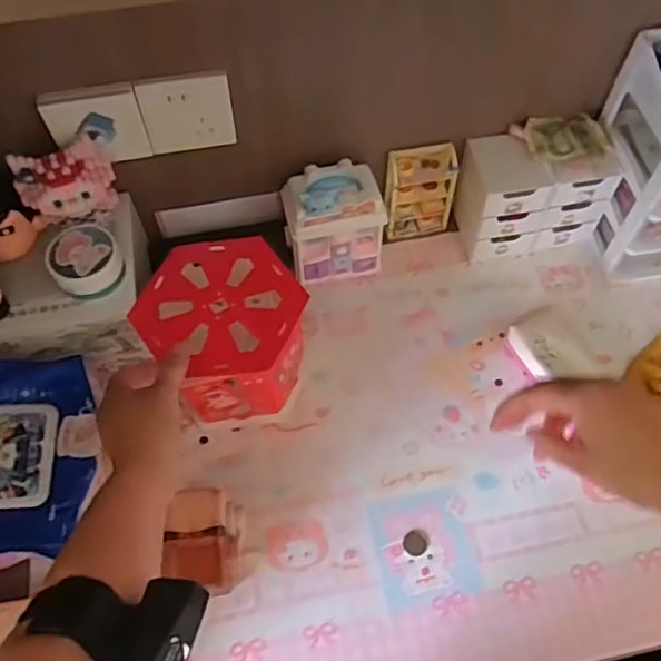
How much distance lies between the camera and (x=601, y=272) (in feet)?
2.66

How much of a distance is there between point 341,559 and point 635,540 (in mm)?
289

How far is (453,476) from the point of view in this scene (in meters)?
0.68

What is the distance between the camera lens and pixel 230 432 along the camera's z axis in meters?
0.72

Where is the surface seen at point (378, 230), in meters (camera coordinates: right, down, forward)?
(0.056, -0.116, 0.757)

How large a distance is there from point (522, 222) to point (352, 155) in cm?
21.5

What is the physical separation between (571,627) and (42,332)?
58.1 cm

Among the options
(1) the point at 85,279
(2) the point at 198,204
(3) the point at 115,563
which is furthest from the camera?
(2) the point at 198,204

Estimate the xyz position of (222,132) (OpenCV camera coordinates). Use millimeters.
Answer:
(-110, -201, 666)

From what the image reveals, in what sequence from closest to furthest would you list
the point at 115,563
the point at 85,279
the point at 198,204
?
the point at 115,563, the point at 85,279, the point at 198,204

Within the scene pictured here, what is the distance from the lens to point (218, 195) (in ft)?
2.45

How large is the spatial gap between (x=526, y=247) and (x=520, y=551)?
375 mm

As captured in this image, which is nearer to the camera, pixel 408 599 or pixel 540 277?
pixel 408 599

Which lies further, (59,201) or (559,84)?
(559,84)

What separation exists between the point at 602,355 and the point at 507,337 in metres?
0.12

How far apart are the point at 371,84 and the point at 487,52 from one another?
121 mm

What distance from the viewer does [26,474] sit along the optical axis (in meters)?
0.60

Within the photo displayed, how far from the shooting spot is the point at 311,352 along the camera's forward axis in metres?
0.77

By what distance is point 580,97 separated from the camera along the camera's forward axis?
72.5cm

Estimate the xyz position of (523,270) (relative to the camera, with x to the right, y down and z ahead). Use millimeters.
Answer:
(242, -75, 815)

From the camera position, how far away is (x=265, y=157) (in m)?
0.72

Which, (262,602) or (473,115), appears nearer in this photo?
(262,602)

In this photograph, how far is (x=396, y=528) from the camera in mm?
663
